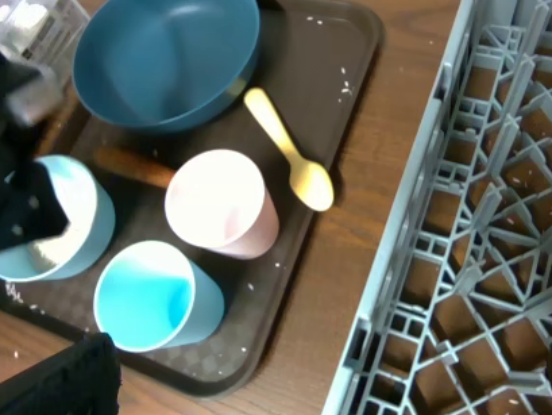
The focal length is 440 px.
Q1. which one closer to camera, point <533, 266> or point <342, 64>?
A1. Point <533, 266>

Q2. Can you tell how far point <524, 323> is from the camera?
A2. Roughly 31.3 cm

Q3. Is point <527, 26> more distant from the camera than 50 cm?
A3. No

